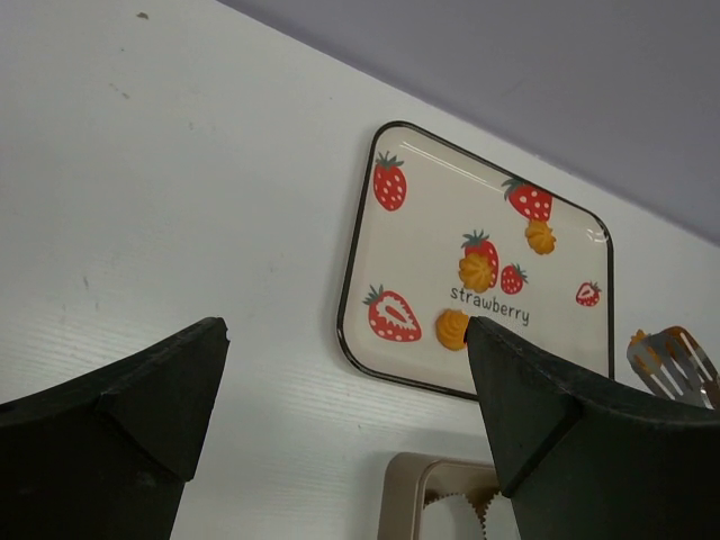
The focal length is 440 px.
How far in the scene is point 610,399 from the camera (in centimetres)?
7.6

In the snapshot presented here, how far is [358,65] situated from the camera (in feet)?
1.523

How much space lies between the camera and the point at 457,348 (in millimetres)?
437

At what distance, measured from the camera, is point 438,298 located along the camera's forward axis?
0.444 meters

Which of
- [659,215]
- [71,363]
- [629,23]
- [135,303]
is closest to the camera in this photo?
[71,363]

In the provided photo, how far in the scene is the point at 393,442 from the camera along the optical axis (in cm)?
39.0

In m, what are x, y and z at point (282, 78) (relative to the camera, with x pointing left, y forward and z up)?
(0.078, 0.425, 0.192)

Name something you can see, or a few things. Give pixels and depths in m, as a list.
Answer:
- strawberry-print tray (428,225): 0.459 m

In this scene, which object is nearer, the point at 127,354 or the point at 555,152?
the point at 127,354

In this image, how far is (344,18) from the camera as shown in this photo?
0.419 meters

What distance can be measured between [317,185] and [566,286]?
32.4 cm

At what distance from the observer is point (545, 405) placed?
8.9cm

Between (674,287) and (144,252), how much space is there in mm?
683

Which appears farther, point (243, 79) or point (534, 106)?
point (534, 106)

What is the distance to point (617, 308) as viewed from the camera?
56.1 centimetres

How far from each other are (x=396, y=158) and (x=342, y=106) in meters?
0.076

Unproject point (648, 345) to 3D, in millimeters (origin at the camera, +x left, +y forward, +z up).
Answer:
(-260, 396, -63)

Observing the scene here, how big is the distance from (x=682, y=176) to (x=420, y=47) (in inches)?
15.40
